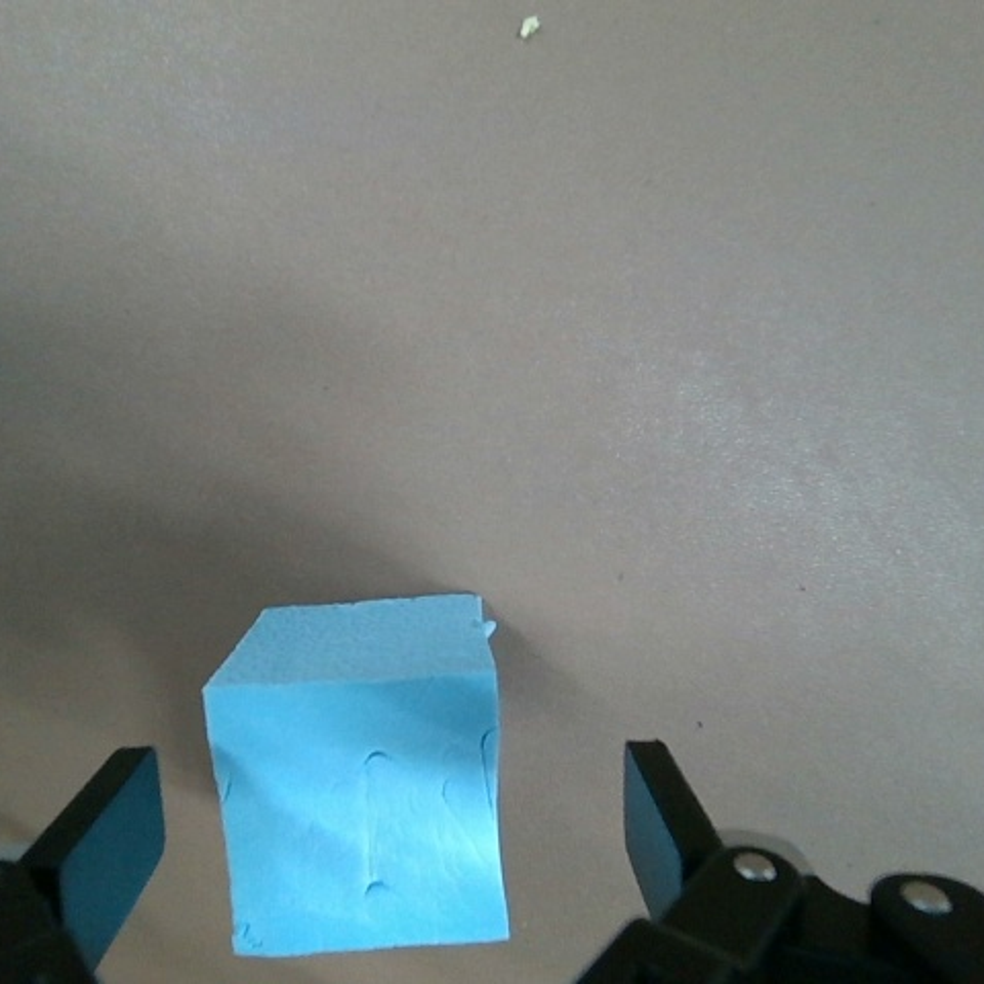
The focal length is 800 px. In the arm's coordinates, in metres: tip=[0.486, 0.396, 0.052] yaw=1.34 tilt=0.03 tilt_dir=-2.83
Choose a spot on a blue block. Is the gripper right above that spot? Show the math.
Blue block: at (363, 775)
Where the gripper would land: (397, 784)
Gap right in the image ~ -0.004 m
Gap up in the image ~ 0.012 m
Image right, in the arm's axes = (cos(yaw), sin(yaw)) = (cos(1.34), sin(1.34)) = (0.229, 0.973)
Image up, in the arm's axes = (-sin(yaw), cos(yaw)) = (-0.973, 0.229)
Move = gap right * image right + gap up * image up = -0.004 * (0.229, 0.973) + 0.012 * (-0.973, 0.229) = (-0.013, -0.001) m
New position = tip + move = (0.486, 0.396) + (-0.013, -0.001) = (0.473, 0.395) m
Distance to move = sqrt((-0.013)**2 + (-0.001)**2) = 0.013 m
Lined up (within 0.02 m)? 0.013 < 0.02, so yes
